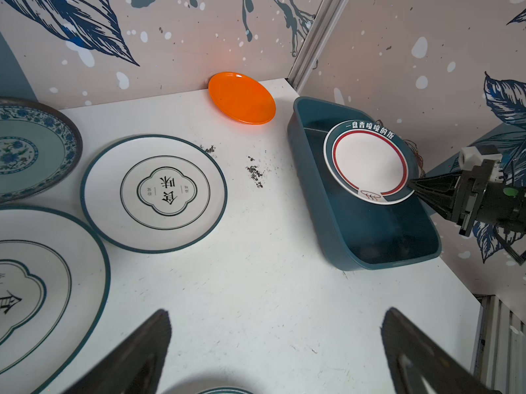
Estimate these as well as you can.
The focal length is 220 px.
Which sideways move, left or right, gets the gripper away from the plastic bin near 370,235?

left

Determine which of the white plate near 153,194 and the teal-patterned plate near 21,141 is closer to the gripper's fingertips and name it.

white plate

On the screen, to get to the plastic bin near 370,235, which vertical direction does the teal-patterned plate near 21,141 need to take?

down

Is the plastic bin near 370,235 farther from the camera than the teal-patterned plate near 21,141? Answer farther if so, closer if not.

farther

